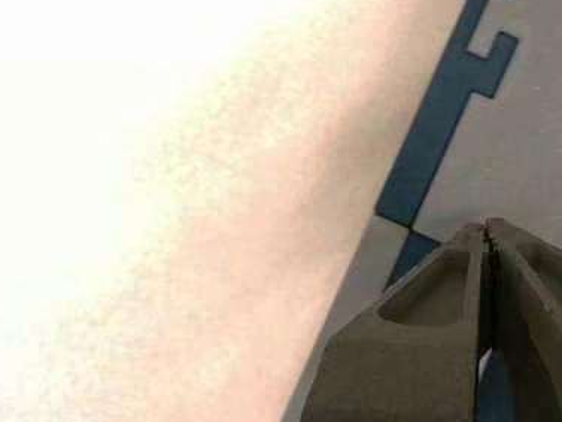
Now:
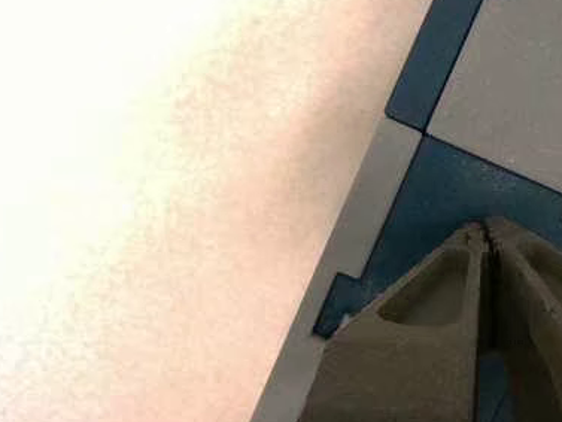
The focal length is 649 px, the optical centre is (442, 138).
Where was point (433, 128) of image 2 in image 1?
[418, 225]
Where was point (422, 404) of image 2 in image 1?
on the gripper
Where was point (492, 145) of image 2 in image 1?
hidden
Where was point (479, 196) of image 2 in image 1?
hidden
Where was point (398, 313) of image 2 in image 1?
on the gripper
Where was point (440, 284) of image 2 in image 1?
on the gripper
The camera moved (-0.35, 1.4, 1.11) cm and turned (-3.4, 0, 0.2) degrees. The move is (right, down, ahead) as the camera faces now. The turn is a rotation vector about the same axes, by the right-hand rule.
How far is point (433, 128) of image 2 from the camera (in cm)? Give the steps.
Same point in image 1: (418, 225)
Lens distortion: small
Without the rotation = (418, 225) rotated by (3.4, 0, -0.2) degrees = (418, 186)
Disparity in y = 186 − 128 = 58 px
Pixels from centre = 186 − 138 = 48 px
Depth = (focal length × move down − pixels from centre × move ahead) ÷ disparity = (649 × 1.4 − 48 × 1.11) ÷ 58 = (908.6 − 53.28) ÷ 58 = 855.32 ÷ 58 = 14.7 cm
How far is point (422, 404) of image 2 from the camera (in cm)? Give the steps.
Same point in image 1: it moves with the camera, so can't triangulate
Estimated depth ≈ 7.1 cm
